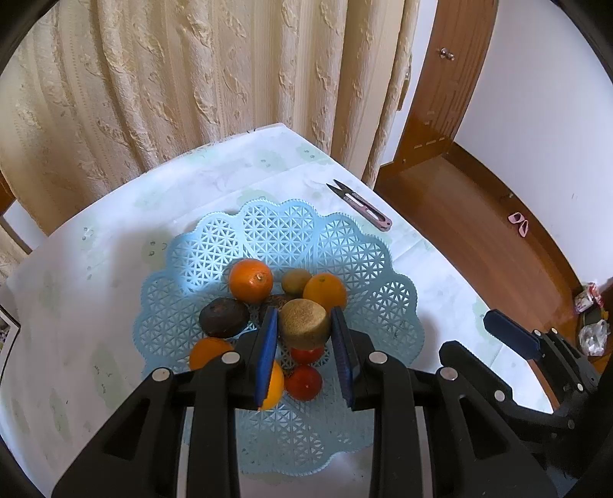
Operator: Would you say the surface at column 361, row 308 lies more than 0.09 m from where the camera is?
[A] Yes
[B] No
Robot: A
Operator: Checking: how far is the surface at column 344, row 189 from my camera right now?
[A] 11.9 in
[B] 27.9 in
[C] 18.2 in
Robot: A
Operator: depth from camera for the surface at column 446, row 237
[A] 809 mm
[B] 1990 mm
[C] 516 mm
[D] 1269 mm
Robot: D
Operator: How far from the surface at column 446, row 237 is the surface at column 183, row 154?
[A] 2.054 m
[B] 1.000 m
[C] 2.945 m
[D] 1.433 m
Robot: D
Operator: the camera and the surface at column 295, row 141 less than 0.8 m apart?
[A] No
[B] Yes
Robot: B
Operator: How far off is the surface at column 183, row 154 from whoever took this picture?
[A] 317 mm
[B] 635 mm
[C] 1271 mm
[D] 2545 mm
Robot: A
